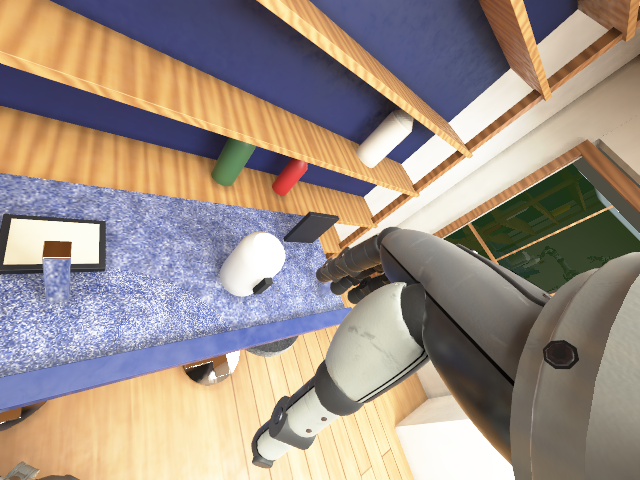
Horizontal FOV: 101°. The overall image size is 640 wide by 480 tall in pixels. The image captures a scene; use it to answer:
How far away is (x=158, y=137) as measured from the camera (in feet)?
3.572

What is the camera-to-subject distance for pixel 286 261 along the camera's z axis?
118.9 centimetres

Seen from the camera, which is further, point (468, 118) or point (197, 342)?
point (468, 118)

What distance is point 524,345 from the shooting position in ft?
0.157

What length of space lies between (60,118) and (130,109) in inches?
8.68

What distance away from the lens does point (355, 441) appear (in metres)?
1.962

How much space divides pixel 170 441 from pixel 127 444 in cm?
18.8

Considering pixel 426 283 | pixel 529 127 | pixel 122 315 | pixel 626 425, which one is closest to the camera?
pixel 626 425

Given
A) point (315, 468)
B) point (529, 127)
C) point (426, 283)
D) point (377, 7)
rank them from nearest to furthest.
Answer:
point (426, 283) < point (377, 7) < point (315, 468) < point (529, 127)

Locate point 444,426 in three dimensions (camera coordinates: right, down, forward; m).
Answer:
(0.925, 1.386, 1.948)

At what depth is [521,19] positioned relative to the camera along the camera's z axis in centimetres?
85.0

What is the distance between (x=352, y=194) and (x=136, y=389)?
69.50 inches

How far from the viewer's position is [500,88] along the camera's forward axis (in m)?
1.605

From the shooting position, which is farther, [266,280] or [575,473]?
[266,280]

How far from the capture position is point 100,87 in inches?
24.89

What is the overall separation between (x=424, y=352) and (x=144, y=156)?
4.179 feet

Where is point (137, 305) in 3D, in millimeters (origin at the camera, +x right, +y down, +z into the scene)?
(-521, 187, 749)

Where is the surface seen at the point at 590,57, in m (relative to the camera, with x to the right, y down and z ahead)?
(1.187, -0.801, 1.151)

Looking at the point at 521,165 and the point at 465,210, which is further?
the point at 465,210

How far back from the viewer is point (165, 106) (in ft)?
2.382

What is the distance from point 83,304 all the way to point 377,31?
1.320 m

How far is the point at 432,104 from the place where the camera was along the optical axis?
56.97 inches

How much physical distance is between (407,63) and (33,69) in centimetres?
125.2
